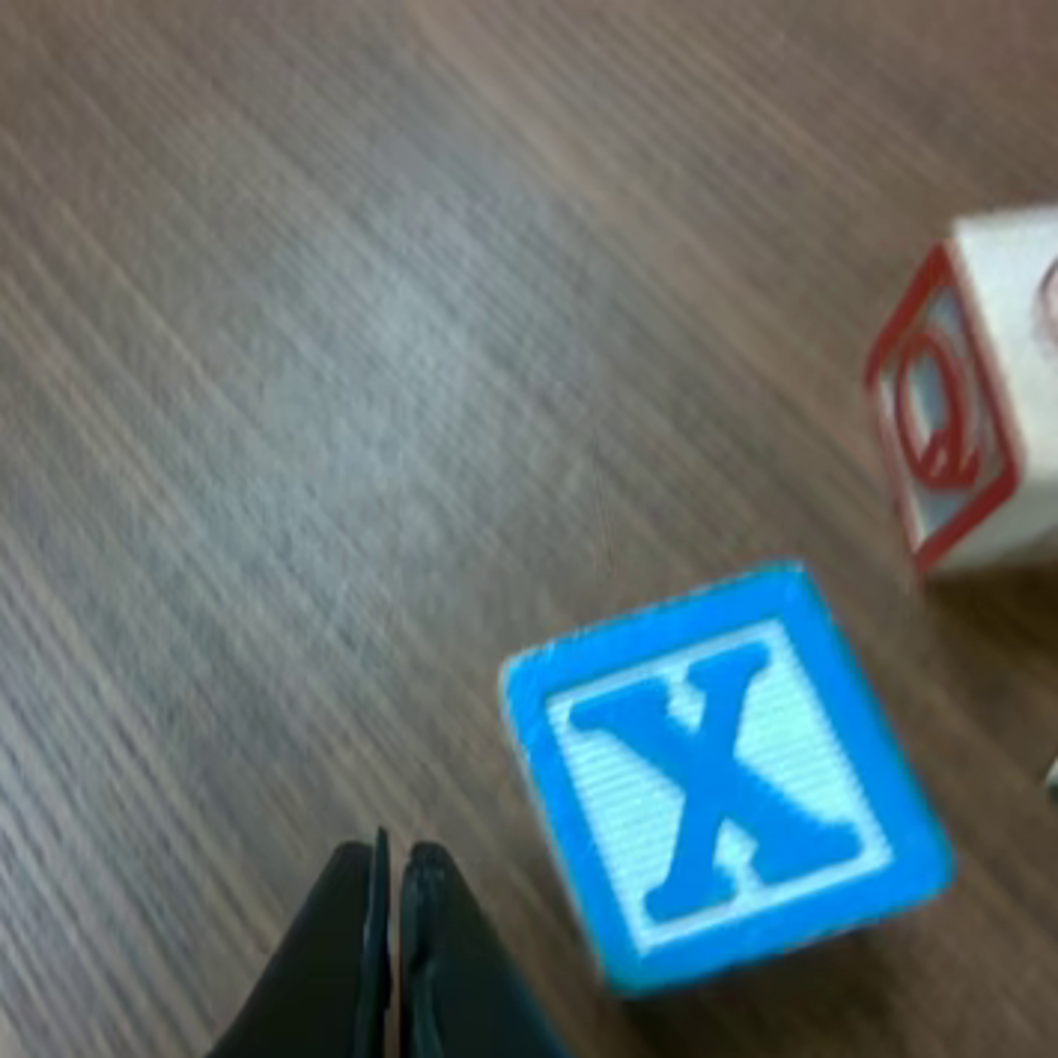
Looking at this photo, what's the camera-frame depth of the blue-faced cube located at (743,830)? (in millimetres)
The camera sees the blue-faced cube located at (743,830) at a depth of 81 millimetres.
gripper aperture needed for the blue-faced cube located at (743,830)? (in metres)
Side to side, the width of the blue-faced cube located at (743,830) is about 0.030 metres.
